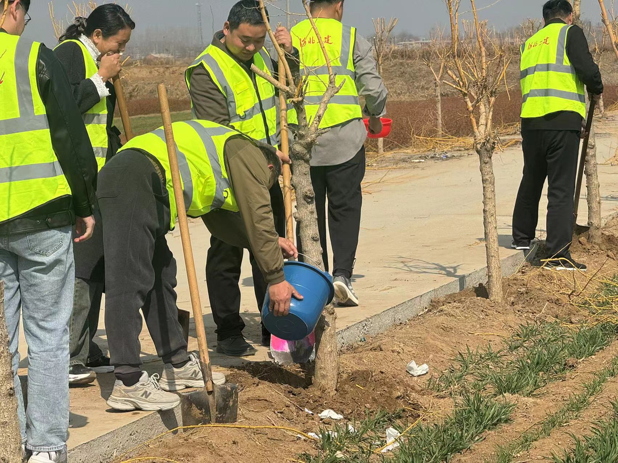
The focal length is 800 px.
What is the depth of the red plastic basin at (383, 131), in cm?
766.0
